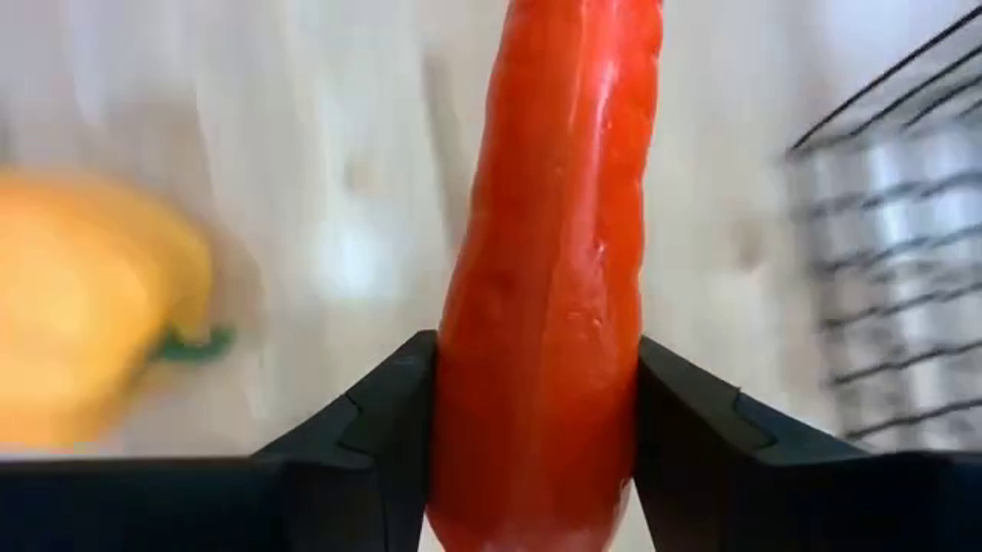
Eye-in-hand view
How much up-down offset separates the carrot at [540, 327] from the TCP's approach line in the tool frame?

0.8 in up.

